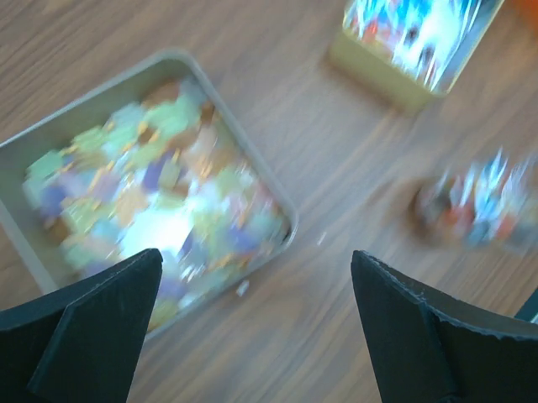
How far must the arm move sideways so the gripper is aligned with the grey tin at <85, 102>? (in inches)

5.8 left

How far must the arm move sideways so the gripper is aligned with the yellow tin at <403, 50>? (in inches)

5.4 right

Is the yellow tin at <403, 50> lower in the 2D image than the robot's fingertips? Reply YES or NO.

NO

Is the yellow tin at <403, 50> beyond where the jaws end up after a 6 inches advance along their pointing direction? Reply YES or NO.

YES

